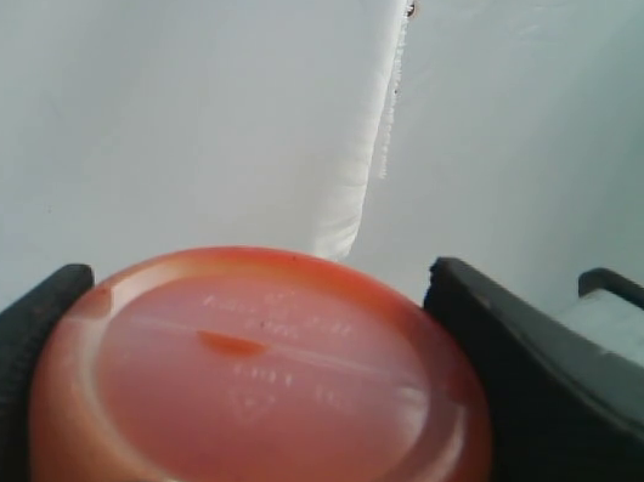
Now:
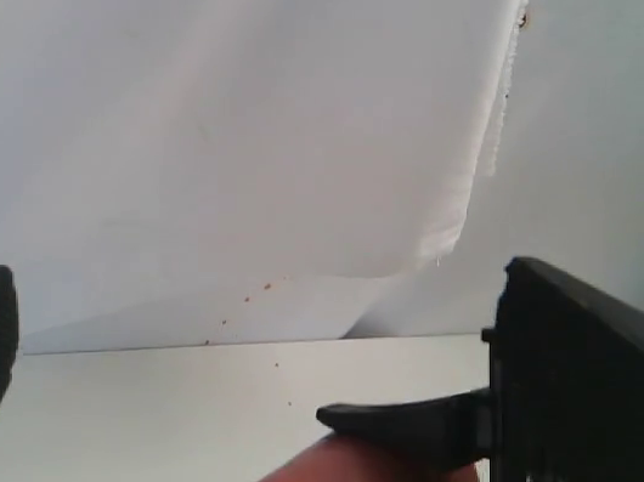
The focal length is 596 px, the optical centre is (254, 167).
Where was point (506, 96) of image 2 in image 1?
[395, 91]
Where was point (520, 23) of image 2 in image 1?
[410, 10]
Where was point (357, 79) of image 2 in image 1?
[244, 51]
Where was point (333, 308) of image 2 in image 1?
hidden
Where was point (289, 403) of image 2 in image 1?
hidden
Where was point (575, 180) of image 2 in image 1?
[461, 186]
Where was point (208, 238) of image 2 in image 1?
[65, 248]
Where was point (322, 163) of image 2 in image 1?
[204, 153]
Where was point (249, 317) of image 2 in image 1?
hidden
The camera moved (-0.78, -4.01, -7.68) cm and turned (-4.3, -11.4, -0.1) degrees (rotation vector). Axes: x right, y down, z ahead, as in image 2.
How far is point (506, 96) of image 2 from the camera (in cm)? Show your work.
Same point in image 1: (395, 91)
Lens distortion: small
Corrected for the turn = (395, 91) rotated by (4.3, 11.4, 0.1) degrees = (531, 38)
Parallax in y = 38 - 96 = -58 px
Pixels from centre = 38 - 167 = -129 px
Depth = (focal length · move down - pixels from centre · move ahead) / parallax = (596 · (-4.01) - (-129) · (-7.68)) / (-58) = (-2389.96 - 990.72) / (-58) = -3380.68 / (-58) = 58.3 cm
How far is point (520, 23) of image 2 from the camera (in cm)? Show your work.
Same point in image 1: (410, 10)
Lens distortion: small
Corrected for the turn = (410, 10) rotated by (4.3, 11.4, 0.1) degrees = (552, -53)
Parallax in y = -53 - 23 = -76 px
Pixels from centre = -53 - 167 = -220 px
Depth = (focal length · move down - pixels from centre · move ahead) / parallax = (596 · (-4.01) - (-220) · (-7.68)) / (-76) = (-2389.96 - 1689.6) / (-76) = -4079.56 / (-76) = 53.7 cm
